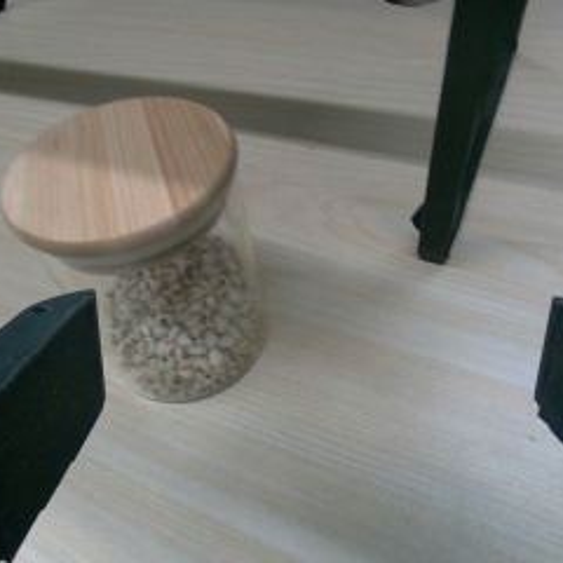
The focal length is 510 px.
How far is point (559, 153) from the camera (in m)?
0.255
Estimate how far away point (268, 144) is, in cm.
28.8
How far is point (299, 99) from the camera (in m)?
0.315
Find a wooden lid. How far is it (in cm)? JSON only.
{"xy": [118, 181], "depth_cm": 13.6}
